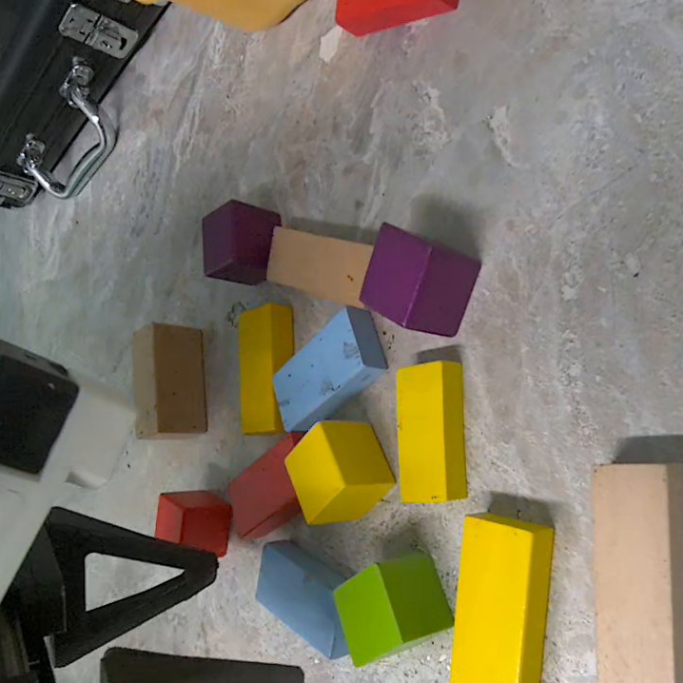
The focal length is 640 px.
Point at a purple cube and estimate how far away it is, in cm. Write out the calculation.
Pixel: (423, 278)
Endpoints: (369, 265), (468, 302)
Apparent size = √((468 - 369)² + (302 - 265)²) = 106 px
Real size ≈ 4.0 cm
Distance = focal length × real size / apparent size = 640 × 4.0 / 106 = 24.2 cm
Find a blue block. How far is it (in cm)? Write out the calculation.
Pixel: (341, 361)
Endpoints: (305, 344), (350, 398)
Apparent size = √((350 - 305)² + (398 - 344)²) = 70 px
Real size ≈ 3.2 cm
Distance = focal length × real size / apparent size = 640 × 3.2 / 70 = 29.3 cm
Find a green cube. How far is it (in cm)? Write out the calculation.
Pixel: (392, 602)
Endpoints: (343, 626), (441, 584)
Apparent size = √((441 - 343)² + (626 - 584)²) = 107 px
Real size ≈ 4.1 cm
Distance = focal length × real size / apparent size = 640 × 4.1 / 107 = 24.5 cm
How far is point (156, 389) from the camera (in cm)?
35.9
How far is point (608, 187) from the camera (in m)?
0.214
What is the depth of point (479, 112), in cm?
24.9
